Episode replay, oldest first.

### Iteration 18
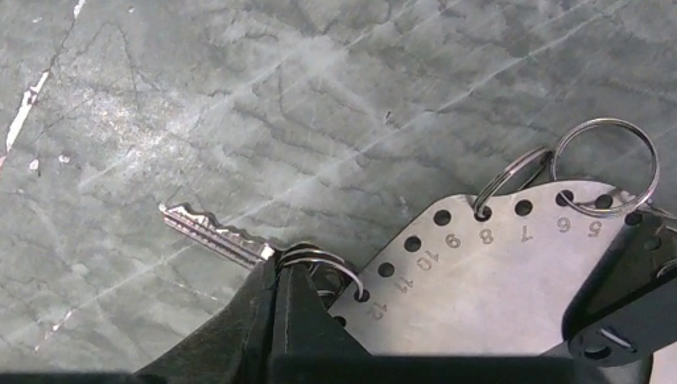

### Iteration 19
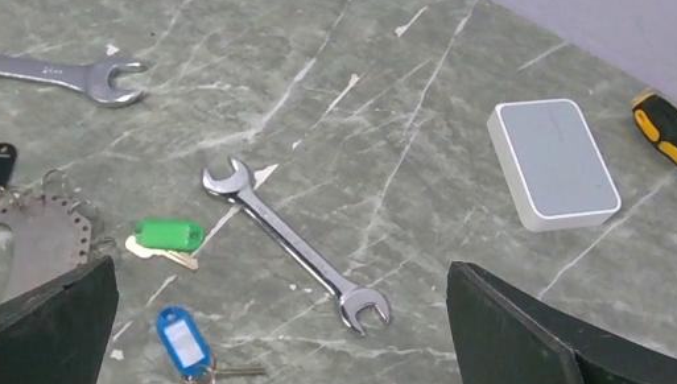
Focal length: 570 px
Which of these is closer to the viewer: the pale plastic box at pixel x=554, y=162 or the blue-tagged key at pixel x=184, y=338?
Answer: blue-tagged key
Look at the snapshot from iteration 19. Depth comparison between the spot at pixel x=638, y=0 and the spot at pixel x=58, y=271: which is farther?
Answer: spot at pixel x=638, y=0
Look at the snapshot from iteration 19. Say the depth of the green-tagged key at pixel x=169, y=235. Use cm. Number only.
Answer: 39.5
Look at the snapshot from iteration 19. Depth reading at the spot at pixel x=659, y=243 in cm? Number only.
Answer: 44.2
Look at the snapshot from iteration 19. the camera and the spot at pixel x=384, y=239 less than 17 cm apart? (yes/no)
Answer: No
